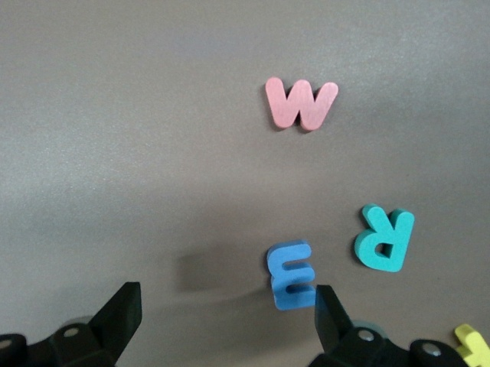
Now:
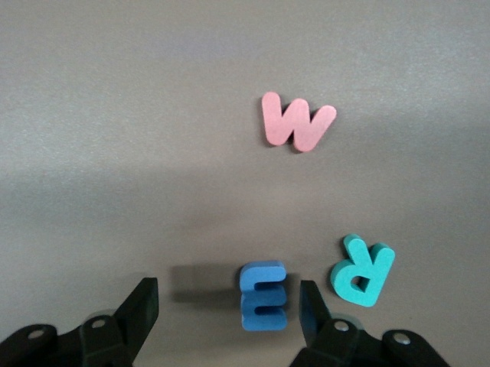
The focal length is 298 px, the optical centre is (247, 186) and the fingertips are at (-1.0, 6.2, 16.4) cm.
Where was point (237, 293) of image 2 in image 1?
[266, 275]
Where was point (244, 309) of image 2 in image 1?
[275, 289]
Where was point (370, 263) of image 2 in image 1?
[391, 229]
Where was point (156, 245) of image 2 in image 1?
[182, 239]
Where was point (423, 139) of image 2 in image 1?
[425, 102]
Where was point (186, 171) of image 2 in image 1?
[202, 165]
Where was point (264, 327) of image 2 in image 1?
[297, 305]
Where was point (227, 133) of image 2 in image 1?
[236, 123]
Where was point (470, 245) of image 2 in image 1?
[487, 199]
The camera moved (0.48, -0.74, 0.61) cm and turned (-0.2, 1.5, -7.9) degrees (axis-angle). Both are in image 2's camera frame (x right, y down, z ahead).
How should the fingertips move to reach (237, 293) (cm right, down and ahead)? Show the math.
In image 1: (266, 275)
Lens distortion: small
Corrected for the turn = (266, 275) rotated by (0.2, -1.5, 7.9) degrees = (246, 275)
Parallax in y = 275 - 293 = -18 px
Pixels from centre = 275 - 186 = 89 px
Depth = (focal length × move down - pixels from centre × move ahead) / parallax = (298 × (-0.74) - 89 × 0.61) / (-18) = (-220.52 - 54.29) / (-18) = -274.81 / (-18) = 15.3 cm
Right of the camera = (x - centre x) × depth / focal length = (237 - 247) × 15.3 / 298 = -0.5 cm
Down from the camera = (y - centre y) × depth / focal length = (293 - 186) × 15.3 / 298 = 5.5 cm
From the fingertips = (right, down, depth) - fingertips = (-0.5, 5.5, 15.3) - (-1.0, 6.2, 16.4) = (0.5, -0.7, -1.1) cm
Between the fingers? yes
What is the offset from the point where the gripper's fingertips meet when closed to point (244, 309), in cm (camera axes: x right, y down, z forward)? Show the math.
In image 1: (275, 289)
Lens distortion: small
Corrected for the turn = (275, 289) rotated by (0.2, -1.5, 7.9) degrees = (253, 290)
Parallax in y = 290 - 309 = -19 px
Pixels from centre = 290 - 186 = 104 px
Depth = (focal length × move down - pixels from centre × move ahead) / parallax = (298 × (-0.74) - 104 × 0.61) / (-19) = (-220.52 - 63.44) / (-19) = -283.96 / (-19) = 14.9 cm
Right of the camera = (x - centre x) × depth / focal length = (244 - 247) × 14.9 / 298 = -0.2 cm
Down from the camera = (y - centre y) × depth / focal length = (309 - 186) × 14.9 / 298 = 6.2 cm
From the fingertips = (right, down, depth) - fingertips = (-0.2, 6.2, 14.9) - (-1.0, 6.2, 16.4) = (0.8, 0.0, -1.5) cm
Between the fingers? yes
